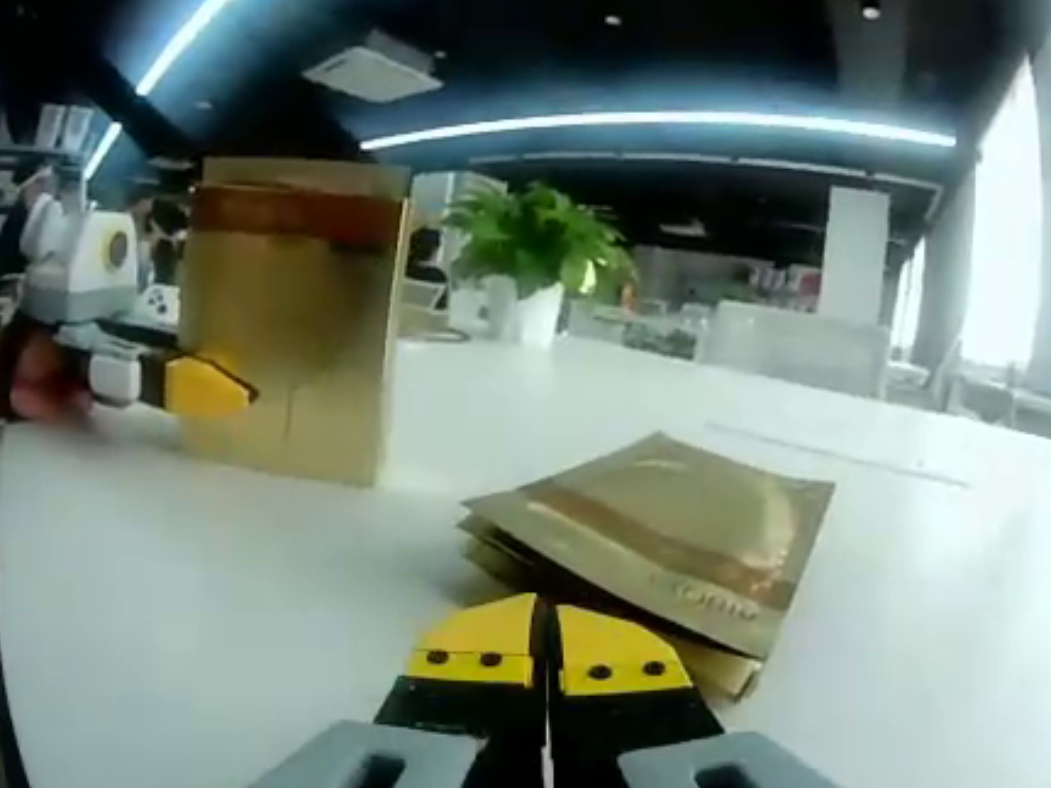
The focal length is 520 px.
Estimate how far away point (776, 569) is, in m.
0.167
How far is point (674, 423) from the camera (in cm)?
52.9
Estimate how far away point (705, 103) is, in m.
3.809
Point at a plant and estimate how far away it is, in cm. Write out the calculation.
Location: (540, 240)
Edge pixels: (467, 242), (621, 234)
Apparent size = sqrt((621 - 467)^2 + (242 - 234)^2) = 154 px
Real size: about 29.4 cm
Depth = focal length * real size / apparent size = 520 * 29.4 / 154 = 99.3 cm
